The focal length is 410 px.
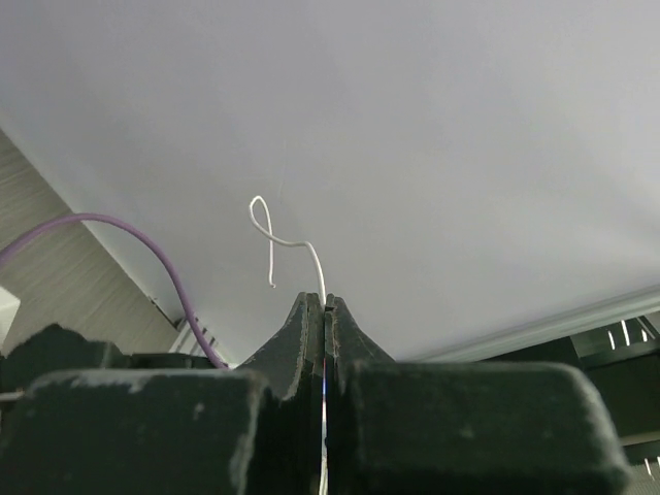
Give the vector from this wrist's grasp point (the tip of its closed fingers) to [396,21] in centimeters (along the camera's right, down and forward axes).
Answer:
(8.9, -31.9, 37.9)

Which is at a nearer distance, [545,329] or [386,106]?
[386,106]

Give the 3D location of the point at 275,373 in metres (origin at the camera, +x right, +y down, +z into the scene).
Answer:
(-0.010, 0.023, 0.074)

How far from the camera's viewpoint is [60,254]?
63.2cm

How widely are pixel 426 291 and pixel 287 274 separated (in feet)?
0.847

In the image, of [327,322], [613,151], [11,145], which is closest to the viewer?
[327,322]

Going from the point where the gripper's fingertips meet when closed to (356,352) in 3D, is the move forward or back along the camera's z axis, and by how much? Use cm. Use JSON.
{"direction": "back", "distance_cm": 6.1}

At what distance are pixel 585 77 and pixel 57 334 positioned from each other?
2.164 feet

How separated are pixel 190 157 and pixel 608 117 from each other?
62.5 centimetres

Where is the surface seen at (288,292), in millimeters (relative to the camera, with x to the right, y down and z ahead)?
(-82, 82, 780)

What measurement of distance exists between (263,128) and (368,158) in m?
0.169

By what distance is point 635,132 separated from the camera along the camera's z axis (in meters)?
0.559

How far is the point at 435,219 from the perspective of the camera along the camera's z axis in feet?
2.184

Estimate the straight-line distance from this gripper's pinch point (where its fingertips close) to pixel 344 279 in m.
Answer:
0.602

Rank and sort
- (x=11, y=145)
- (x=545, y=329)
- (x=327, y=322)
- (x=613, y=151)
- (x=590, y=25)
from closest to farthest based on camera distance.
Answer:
(x=327, y=322), (x=590, y=25), (x=613, y=151), (x=11, y=145), (x=545, y=329)

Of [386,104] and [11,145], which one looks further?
[11,145]

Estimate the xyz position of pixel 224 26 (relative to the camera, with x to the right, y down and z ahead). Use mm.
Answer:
(-148, -310, 557)

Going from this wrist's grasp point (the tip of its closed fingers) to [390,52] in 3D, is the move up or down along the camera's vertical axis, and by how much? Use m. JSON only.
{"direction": "up", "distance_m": 0.287}

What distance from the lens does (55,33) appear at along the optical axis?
587 millimetres

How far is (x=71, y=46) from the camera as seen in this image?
23.40 inches

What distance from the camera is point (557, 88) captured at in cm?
54.3

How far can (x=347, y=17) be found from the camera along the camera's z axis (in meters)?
0.533

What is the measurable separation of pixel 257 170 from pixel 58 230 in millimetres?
333

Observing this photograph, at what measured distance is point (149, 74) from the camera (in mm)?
602

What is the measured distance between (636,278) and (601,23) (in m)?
0.416

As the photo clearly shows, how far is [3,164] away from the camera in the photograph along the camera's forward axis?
0.602 metres
